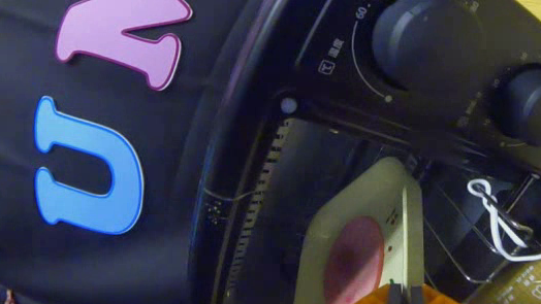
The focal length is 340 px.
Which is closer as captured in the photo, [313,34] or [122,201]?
[313,34]

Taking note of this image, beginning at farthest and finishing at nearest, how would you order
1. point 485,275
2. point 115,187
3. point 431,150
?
point 115,187, point 485,275, point 431,150

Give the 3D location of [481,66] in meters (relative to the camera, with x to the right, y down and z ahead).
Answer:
(0.071, -0.036, 0.098)

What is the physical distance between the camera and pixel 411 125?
11.1cm

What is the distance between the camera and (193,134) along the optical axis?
68.5 centimetres

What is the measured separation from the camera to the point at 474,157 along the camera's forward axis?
0.399 ft

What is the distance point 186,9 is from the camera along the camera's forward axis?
58.3 cm

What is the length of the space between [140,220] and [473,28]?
802mm

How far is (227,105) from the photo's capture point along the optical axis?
10.8 cm

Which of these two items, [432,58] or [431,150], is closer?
[432,58]

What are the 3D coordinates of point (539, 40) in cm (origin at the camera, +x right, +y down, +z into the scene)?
(10.0, -5.3, 9.5)

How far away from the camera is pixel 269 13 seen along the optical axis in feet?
0.303

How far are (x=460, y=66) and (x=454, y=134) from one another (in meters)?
0.036

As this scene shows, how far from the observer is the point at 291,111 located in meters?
0.106

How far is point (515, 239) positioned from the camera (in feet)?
0.420

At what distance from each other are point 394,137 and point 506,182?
0.267 feet

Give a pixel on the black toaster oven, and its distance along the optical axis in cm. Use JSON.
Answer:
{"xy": [313, 27], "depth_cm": 9.3}

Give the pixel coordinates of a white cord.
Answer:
(497, 217)

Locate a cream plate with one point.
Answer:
(364, 202)

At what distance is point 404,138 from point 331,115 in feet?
0.097
